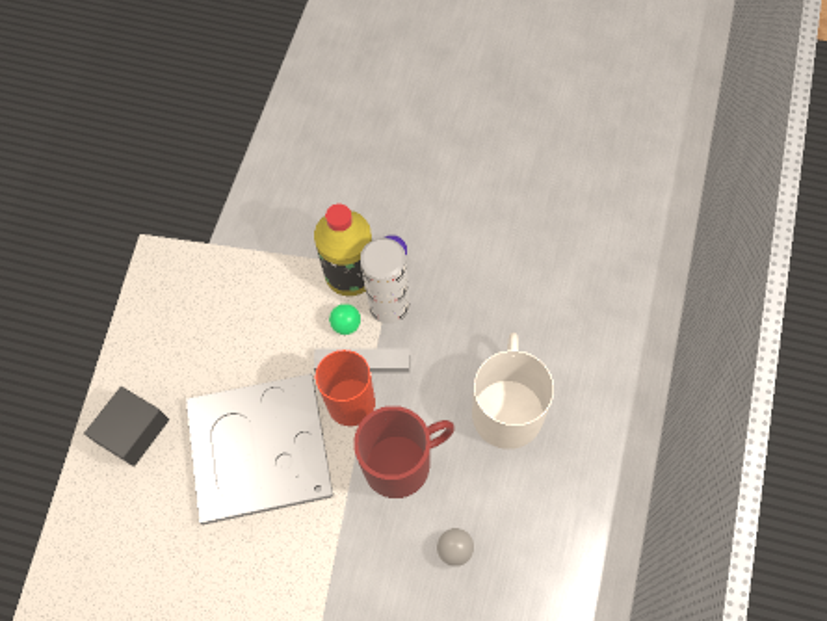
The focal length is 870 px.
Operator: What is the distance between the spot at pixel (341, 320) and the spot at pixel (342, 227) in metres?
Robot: Approximately 0.125 m.
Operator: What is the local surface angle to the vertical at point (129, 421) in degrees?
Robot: Approximately 90 degrees.
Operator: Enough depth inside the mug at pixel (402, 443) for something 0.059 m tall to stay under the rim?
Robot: Yes.
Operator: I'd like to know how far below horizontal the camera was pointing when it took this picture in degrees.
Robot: Approximately 65 degrees.
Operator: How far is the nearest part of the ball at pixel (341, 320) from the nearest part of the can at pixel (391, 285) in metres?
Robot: Approximately 0.015 m.
